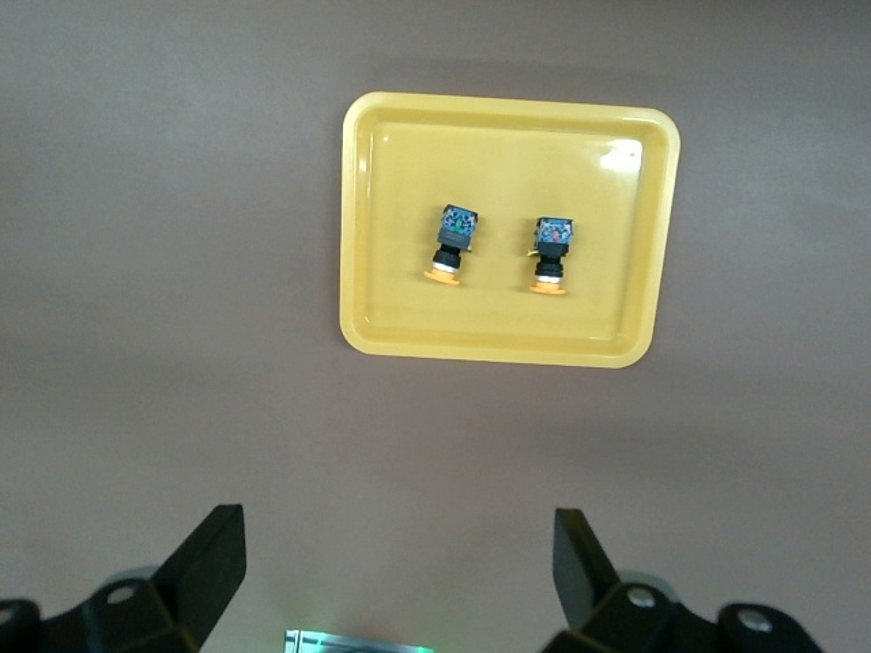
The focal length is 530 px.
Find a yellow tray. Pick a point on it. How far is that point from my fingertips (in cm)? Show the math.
Where the fingertips would meet: at (404, 520), depth ≈ 16.4 cm
Yellow tray: at (515, 162), depth ≈ 54.7 cm
Ahead = object depth − fingertip depth = 54.7 − 16.4 = 38.3 cm
Right of the fingertips ≈ 9.0 cm
Down from the fingertips ≈ -23.3 cm
Straight-line distance = √(ahead² + right² + down²) = √(38.3² + 9.0² + (-23.3)²) = 45.7 cm
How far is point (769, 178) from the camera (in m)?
0.546
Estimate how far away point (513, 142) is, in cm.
54.2
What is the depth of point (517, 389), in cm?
60.0
